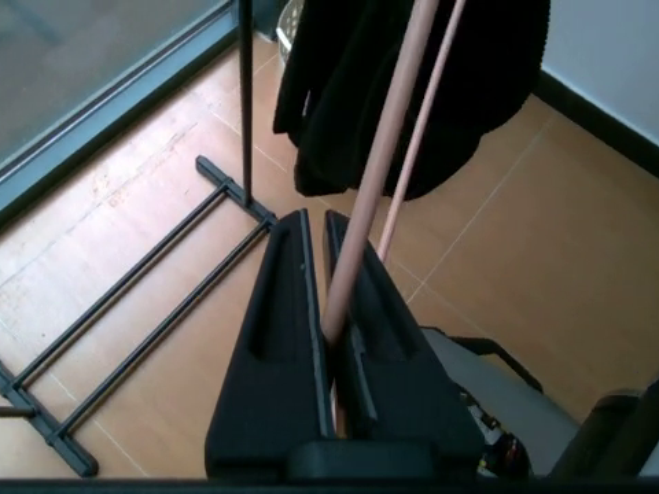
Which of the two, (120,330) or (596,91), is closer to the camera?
(120,330)

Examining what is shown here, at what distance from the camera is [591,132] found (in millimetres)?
1547

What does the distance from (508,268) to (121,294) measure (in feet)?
3.515

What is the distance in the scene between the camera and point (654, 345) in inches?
51.45

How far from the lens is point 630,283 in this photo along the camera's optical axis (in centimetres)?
137.1

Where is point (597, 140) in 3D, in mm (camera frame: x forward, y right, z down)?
(1551, 869, -348)

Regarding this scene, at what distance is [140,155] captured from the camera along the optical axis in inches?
50.05

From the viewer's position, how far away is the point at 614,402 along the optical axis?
42.2 centimetres

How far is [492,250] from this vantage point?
1.347 meters

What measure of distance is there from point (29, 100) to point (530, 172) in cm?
144.9

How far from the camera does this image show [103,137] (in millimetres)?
1242

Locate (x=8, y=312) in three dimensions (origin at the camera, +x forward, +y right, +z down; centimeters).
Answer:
(105.2, -81.2, 16.6)

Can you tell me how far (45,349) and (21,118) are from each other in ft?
1.943

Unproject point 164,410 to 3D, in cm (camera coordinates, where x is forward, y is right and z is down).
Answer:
(103.7, -39.7, 39.4)

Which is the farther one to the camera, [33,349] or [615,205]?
[615,205]

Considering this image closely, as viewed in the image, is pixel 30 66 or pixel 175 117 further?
pixel 175 117

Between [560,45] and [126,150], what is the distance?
1323mm

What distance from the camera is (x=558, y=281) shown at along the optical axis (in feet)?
4.395

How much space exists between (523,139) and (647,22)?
0.408 metres

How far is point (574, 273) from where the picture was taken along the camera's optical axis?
53.43 inches

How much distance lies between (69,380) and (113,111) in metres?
0.753
